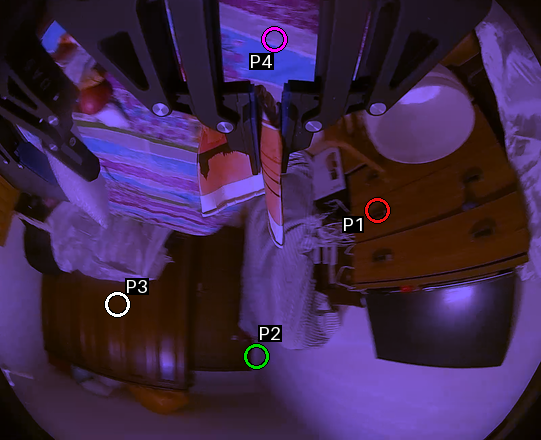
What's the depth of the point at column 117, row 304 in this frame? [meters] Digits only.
1.613
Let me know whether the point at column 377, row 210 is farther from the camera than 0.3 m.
Yep
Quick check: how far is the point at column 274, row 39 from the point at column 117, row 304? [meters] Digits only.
2.440
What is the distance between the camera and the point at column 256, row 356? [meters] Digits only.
2.490
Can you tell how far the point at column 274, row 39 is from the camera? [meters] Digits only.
0.217
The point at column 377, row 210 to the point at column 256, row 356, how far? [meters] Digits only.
2.745
